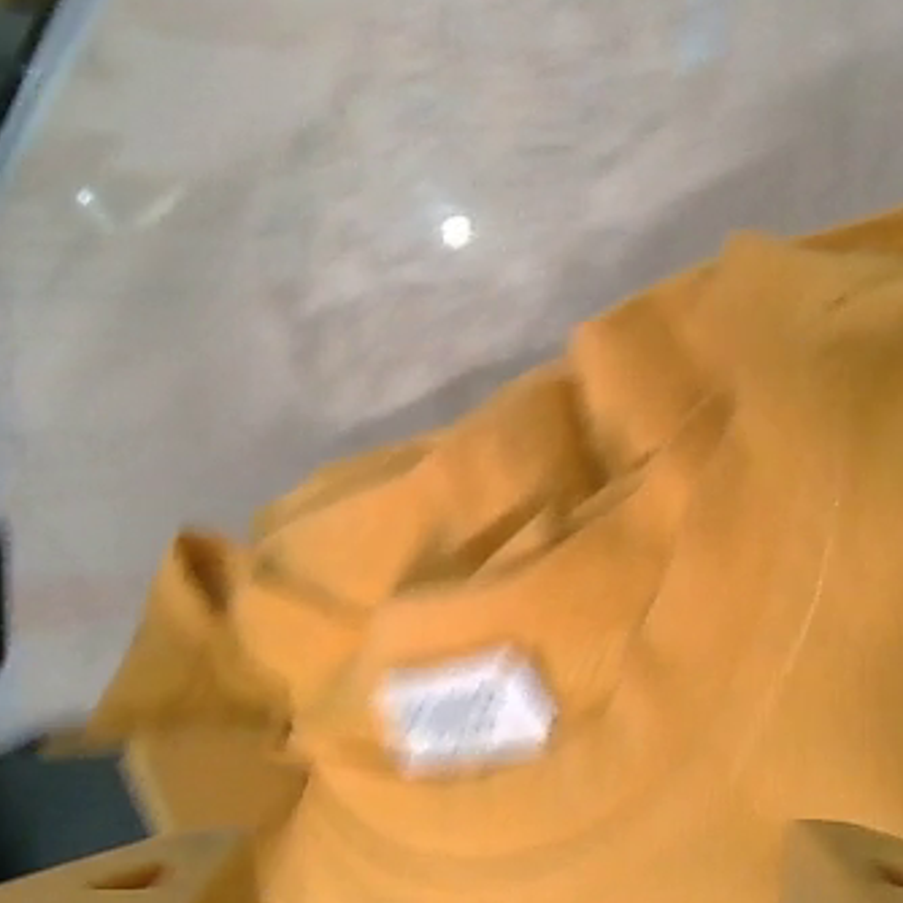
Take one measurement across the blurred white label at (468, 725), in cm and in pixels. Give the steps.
Actual size ≈ 1.8 cm
Edges: (454, 660), (477, 763)
Size in pixels = √((477 - 454)² + (763 - 660)²) = 106 px
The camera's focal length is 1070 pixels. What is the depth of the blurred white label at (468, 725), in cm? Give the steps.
Depth = focal length × actual size / size in pixels = 1070 × 1.8 / 106 = 18.2 cm
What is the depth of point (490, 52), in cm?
21.7
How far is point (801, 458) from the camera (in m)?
0.118
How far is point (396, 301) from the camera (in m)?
0.255
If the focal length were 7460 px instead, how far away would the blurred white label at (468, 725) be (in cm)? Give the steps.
Depth = focal length × actual size / size in pixels = 7460 × 1.8 / 106 = 126.7 cm
